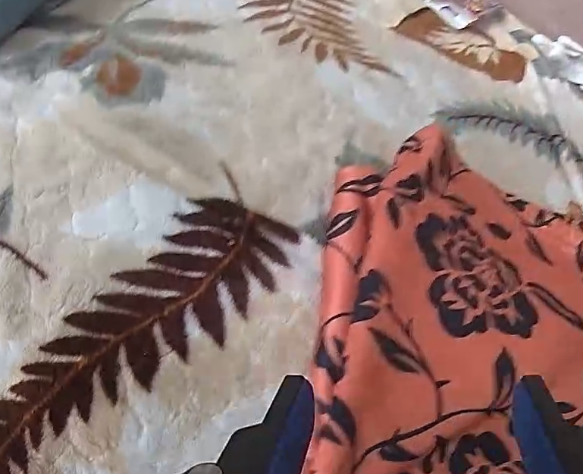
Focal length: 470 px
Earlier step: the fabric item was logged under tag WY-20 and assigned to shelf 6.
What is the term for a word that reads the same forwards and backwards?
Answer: A palindrome.
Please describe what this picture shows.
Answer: An orange cloth with a dark floral pattern lies on a cream blanket decorated with brown and grey-green leaves, with two black and blue gripper fingers visible at the lower edge.
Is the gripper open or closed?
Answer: The gripper is open.
how far is it the spot at (527, 395) to the leaf-patterned blanket @ (32, 216)
Answer in cm. Digits only.
Answer: 23.0
From where this photo was taken, how far away is the spot at (415, 155) (cm)? Digits only.
Answer: 26.2
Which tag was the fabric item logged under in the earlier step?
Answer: The fabric item was logged under tag WY-20.
